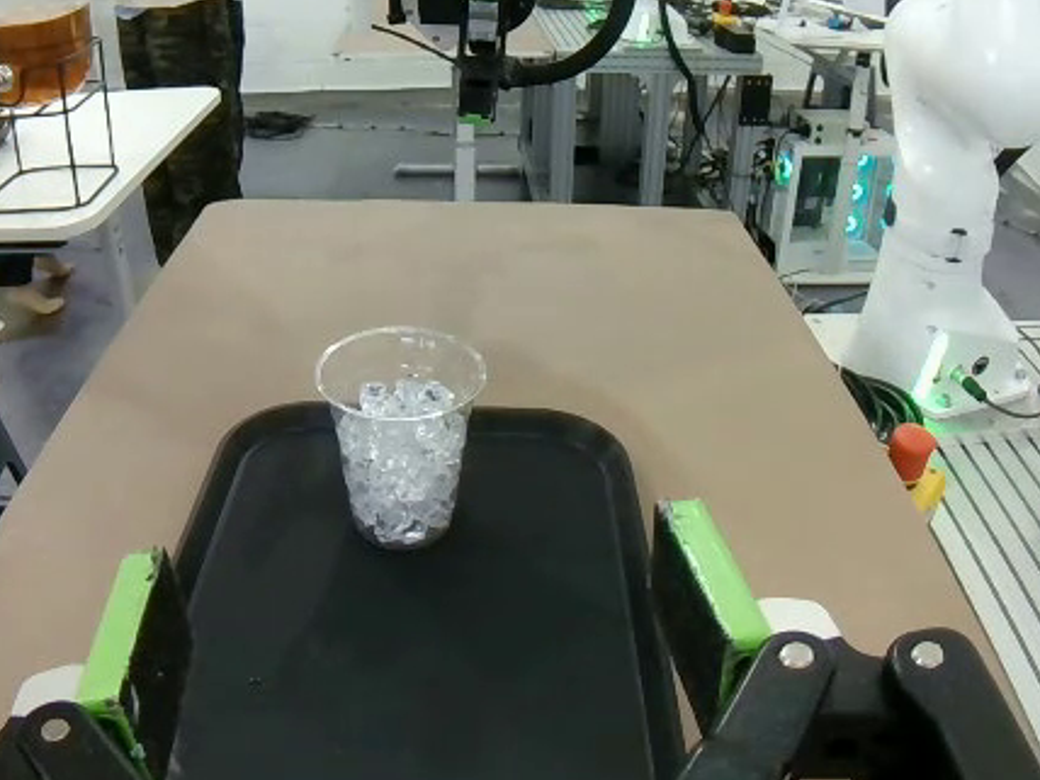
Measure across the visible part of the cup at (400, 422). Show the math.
Actual span: about 12.8 cm
Edge pixels: (400, 326), (400, 547)
Apparent span = 547 - 326 = 221 px
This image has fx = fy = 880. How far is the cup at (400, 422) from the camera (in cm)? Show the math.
Depth = focal length * actual span / apparent span = 880 * 12.8 / 221 = 51.0 cm
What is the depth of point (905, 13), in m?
0.728
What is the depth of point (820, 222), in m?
2.623
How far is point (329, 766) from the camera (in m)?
0.366
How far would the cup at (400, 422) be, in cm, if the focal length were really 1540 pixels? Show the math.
Depth = focal length * actual span / apparent span = 1540 * 12.8 / 221 = 89.2 cm
